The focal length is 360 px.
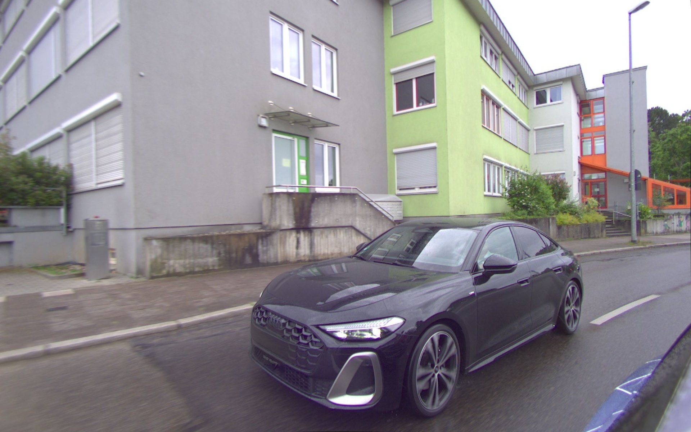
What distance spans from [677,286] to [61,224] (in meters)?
14.4

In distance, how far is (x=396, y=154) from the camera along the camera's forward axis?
14853mm

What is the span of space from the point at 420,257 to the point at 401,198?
9226 millimetres

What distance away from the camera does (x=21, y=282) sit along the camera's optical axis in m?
6.72

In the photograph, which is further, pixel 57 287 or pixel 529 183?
pixel 529 183

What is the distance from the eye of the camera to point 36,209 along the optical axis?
8.99m

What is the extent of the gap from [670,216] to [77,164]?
97.6 ft

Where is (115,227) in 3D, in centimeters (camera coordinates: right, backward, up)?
(-487, -773, -33)

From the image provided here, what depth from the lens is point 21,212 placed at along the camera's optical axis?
8.76 metres

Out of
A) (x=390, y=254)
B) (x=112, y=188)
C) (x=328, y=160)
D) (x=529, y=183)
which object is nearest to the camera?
(x=390, y=254)

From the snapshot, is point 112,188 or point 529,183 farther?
point 529,183

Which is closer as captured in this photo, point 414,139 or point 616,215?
point 414,139

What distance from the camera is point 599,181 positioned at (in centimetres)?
2892

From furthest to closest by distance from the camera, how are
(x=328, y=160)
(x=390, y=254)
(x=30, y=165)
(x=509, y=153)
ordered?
(x=509, y=153) > (x=328, y=160) > (x=30, y=165) > (x=390, y=254)

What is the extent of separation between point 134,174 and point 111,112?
1.84 m

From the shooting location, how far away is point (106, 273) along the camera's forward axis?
281 inches

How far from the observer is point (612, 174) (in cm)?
2827

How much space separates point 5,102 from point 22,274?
37.7 feet

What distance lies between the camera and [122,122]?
7.38 metres

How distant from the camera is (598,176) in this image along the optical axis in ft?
95.1

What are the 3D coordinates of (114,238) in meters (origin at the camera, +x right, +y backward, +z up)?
(-4.98, -7.86, -0.57)

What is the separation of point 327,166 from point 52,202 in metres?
7.64

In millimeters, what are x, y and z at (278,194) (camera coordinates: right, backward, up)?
(-1579, -9082, 435)
